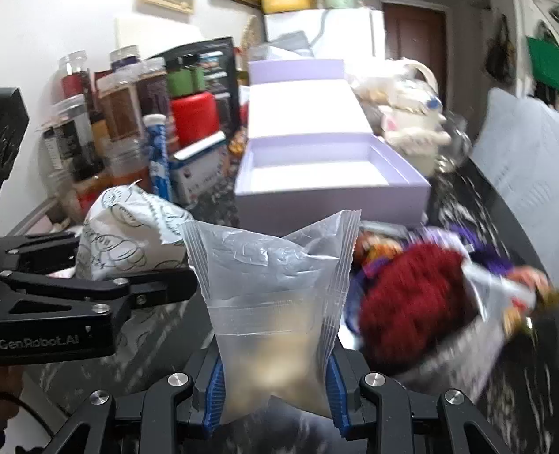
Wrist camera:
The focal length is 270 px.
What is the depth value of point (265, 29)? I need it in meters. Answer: 1.108 m
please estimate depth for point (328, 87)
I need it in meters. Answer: 0.549 m
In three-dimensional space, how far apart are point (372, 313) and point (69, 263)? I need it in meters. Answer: 0.200 m
